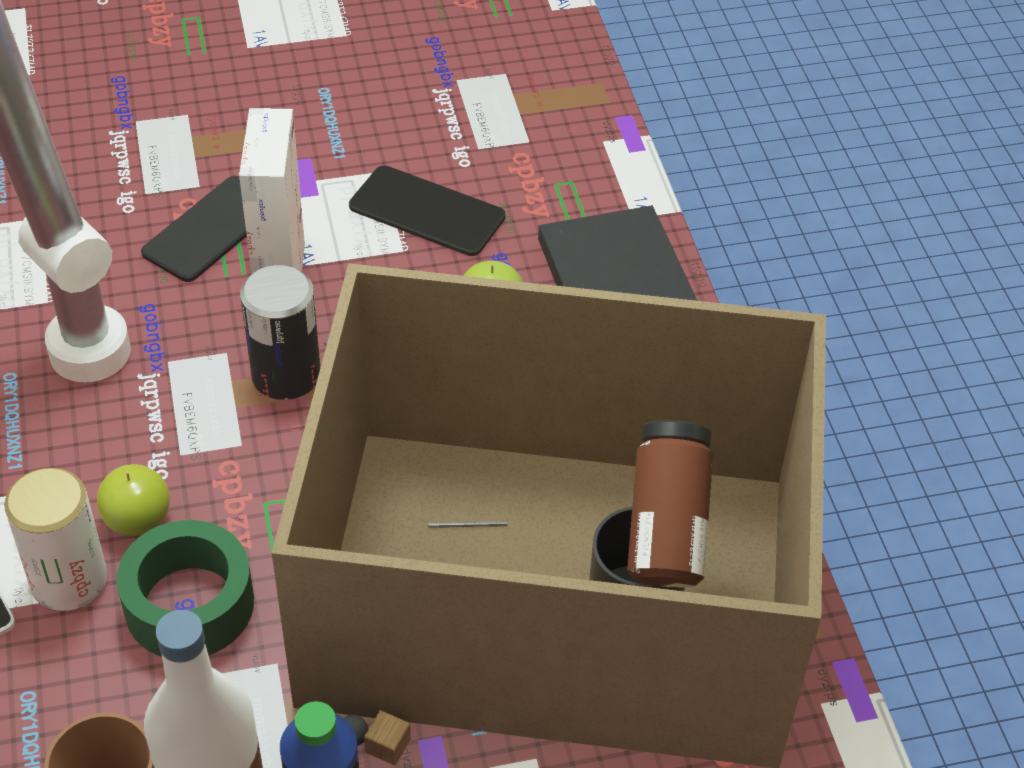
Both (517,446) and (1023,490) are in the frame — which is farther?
(1023,490)

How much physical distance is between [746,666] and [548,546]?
28.9 cm

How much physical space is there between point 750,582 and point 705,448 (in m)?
0.19

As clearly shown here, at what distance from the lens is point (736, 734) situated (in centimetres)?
140.1

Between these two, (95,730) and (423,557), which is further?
(423,557)

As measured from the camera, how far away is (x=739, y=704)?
1367 millimetres

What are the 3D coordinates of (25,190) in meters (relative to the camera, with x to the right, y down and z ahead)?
(-0.414, -0.165, 1.506)

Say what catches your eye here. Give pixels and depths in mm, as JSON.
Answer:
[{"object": "block", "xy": [387, 737], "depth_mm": 1413}]

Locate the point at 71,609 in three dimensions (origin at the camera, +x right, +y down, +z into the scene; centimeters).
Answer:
(-37.6, 19.2, 151.1)

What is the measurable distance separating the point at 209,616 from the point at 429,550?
20.9 centimetres

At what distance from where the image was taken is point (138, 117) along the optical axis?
1934 mm

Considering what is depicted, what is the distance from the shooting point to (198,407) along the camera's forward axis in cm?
166.7

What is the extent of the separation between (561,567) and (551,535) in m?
0.04

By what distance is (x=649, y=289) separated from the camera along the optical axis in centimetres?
175.0

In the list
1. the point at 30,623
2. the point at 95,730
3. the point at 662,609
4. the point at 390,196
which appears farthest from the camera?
the point at 390,196

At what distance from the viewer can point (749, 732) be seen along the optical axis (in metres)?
1.40

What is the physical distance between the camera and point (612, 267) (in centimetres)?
176.8

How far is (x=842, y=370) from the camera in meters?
2.66
